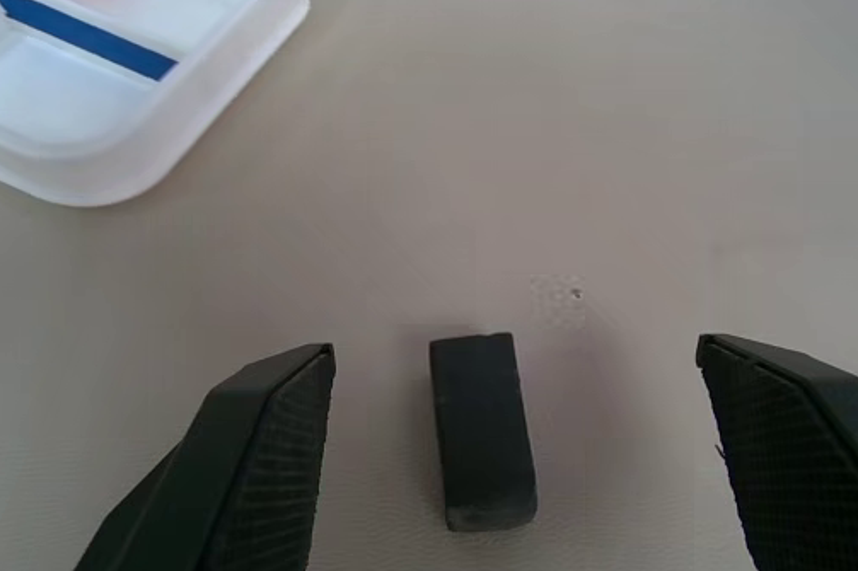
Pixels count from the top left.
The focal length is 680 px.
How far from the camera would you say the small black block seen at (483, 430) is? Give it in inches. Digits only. 4.6
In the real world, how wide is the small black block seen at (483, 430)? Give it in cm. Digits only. 1.6
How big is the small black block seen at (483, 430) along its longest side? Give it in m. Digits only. 0.034
